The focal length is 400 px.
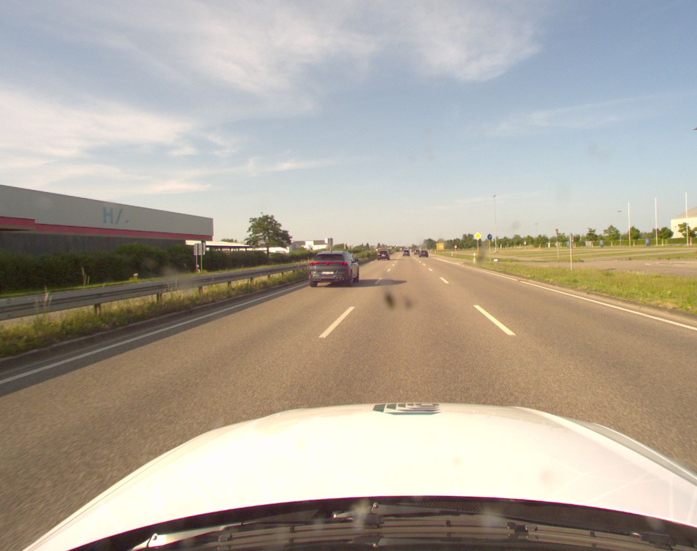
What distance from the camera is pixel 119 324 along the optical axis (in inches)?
336

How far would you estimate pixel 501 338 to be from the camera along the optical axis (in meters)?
6.60

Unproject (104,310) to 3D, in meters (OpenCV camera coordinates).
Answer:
(-4.88, 0.66, 9.04)

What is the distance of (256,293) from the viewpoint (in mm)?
15176

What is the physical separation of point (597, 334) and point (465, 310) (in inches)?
141

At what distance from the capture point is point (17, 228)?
130 feet

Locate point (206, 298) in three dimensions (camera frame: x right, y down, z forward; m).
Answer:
(-3.88, 0.60, 12.13)

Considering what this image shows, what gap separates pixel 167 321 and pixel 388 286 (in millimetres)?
9583

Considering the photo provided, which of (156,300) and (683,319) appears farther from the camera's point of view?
(156,300)

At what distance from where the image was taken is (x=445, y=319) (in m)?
8.77

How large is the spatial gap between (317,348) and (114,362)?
284 centimetres

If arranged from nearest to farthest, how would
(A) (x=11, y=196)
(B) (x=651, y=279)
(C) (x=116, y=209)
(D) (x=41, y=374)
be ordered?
1. (D) (x=41, y=374)
2. (B) (x=651, y=279)
3. (A) (x=11, y=196)
4. (C) (x=116, y=209)

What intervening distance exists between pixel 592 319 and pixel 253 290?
11.1 meters

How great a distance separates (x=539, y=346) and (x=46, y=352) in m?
7.46

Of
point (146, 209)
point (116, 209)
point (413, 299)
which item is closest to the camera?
point (413, 299)

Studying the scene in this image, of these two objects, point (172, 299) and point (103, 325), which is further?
point (172, 299)

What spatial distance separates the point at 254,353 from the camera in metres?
6.40

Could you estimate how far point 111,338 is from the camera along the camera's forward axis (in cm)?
814

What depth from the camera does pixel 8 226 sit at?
38824mm

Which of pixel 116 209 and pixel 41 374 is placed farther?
pixel 116 209

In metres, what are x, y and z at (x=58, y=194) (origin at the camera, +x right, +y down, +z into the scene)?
(-31.42, -8.96, 48.89)

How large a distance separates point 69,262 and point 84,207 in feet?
58.6

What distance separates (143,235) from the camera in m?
63.3
